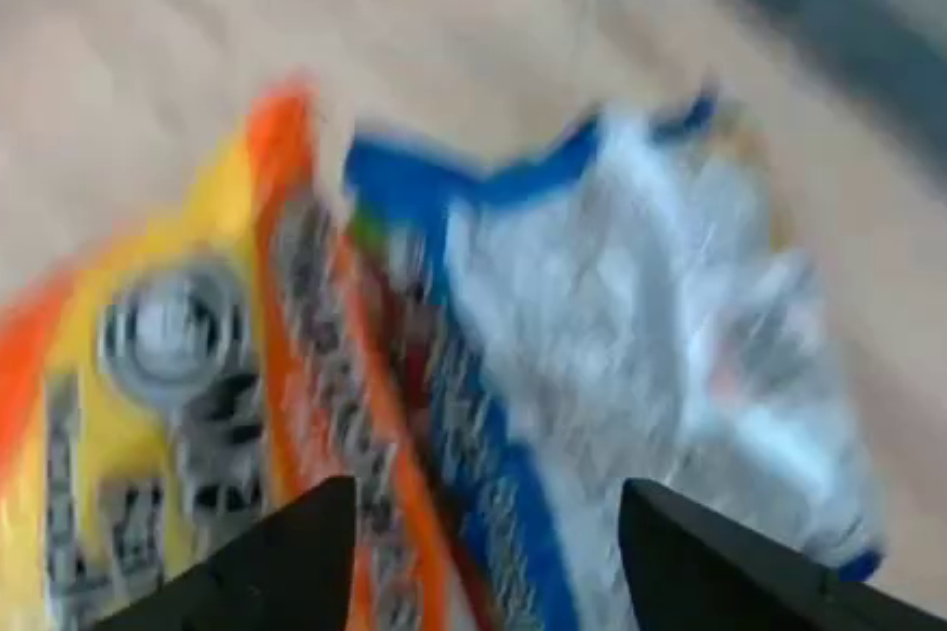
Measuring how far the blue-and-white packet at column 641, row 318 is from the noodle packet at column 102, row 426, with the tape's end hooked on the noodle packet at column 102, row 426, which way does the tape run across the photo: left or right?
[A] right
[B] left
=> A
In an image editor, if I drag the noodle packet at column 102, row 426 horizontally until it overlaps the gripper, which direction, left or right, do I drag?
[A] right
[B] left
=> A
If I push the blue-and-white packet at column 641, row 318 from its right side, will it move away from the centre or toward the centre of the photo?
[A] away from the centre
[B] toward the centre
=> B
